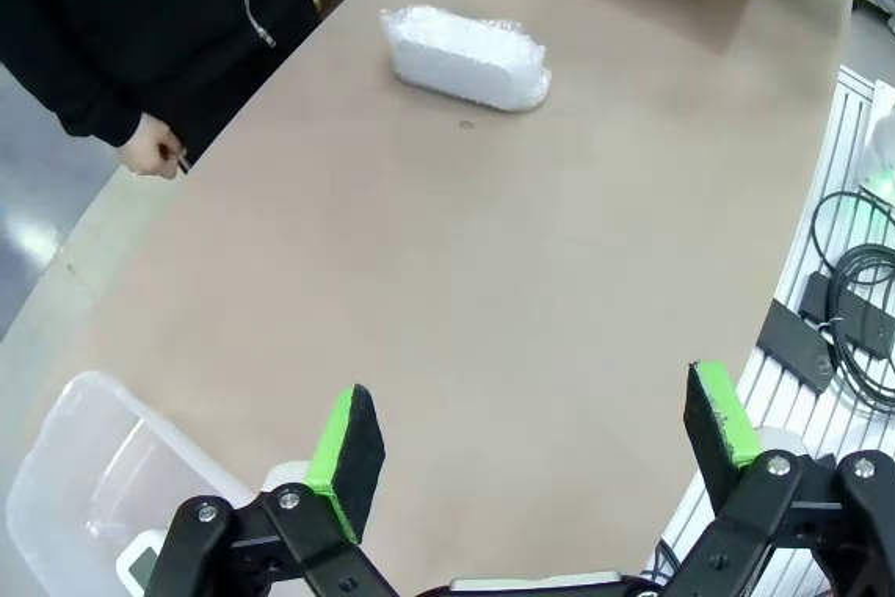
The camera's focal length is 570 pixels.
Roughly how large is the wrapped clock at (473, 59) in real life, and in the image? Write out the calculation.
Actual size ≈ 17.2 cm
Edge pixels: (388, 42), (551, 75)
Apparent size = sqrt((551 - 388)^2 + (75 - 42)^2) = 166 px
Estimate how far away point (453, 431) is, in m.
0.46
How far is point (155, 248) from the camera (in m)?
0.53
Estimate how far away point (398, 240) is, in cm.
53.4
